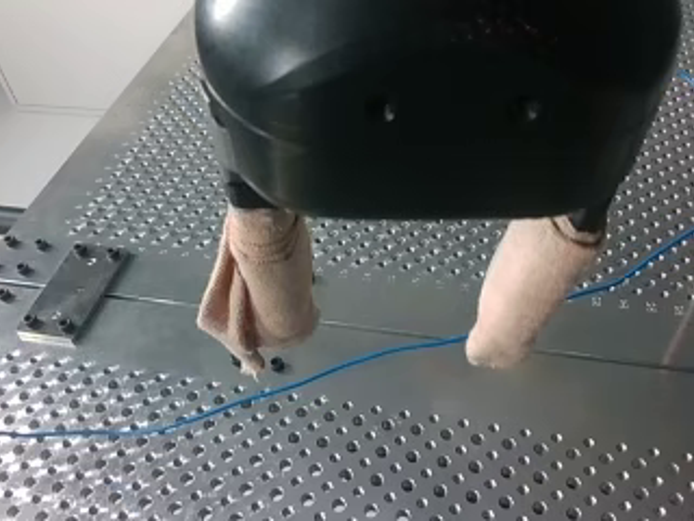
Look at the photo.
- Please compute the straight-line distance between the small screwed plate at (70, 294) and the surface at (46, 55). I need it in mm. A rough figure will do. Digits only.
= 1578
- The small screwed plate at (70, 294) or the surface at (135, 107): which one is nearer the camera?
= small screwed plate at (70, 294)
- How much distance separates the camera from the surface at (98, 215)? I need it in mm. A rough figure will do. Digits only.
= 614
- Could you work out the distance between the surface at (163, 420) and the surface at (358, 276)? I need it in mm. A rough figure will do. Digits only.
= 187
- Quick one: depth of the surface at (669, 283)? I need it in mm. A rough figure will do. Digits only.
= 510
